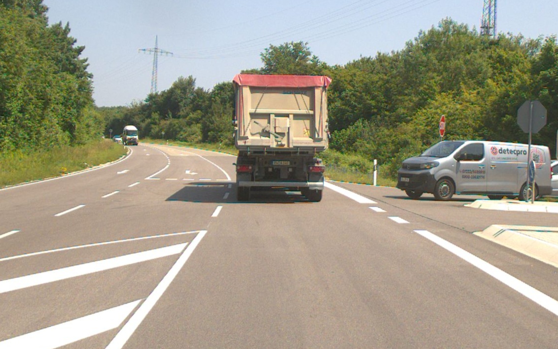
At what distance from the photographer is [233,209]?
777 inches

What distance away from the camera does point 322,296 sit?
828cm

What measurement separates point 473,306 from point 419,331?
116 cm

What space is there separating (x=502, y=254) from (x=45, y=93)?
45.8 m

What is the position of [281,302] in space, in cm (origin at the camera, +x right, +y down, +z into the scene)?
(3, 121, 798)

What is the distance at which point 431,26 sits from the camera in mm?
61773

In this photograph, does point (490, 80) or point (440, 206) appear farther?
point (490, 80)

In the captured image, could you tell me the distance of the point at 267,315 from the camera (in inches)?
293

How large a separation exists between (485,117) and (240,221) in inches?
1330

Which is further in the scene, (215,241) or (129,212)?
(129,212)

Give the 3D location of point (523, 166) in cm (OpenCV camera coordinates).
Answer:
(789, -25, 2548)

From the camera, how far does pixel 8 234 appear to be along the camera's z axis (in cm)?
1393

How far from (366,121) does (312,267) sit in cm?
5797

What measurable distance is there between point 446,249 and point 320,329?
5473 mm

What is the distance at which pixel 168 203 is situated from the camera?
21.5 m

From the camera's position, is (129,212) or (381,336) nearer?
(381,336)

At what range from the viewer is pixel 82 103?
75.6 metres

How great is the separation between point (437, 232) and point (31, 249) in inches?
270

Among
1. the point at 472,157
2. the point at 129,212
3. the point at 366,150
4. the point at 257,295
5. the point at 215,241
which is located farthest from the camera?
the point at 366,150

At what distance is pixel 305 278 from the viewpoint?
938 cm

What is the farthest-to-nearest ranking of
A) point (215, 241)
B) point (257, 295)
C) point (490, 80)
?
1. point (490, 80)
2. point (215, 241)
3. point (257, 295)

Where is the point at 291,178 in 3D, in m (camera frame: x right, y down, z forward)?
(0.41, 0.13, 24.64)

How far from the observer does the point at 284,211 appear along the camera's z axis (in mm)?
18943
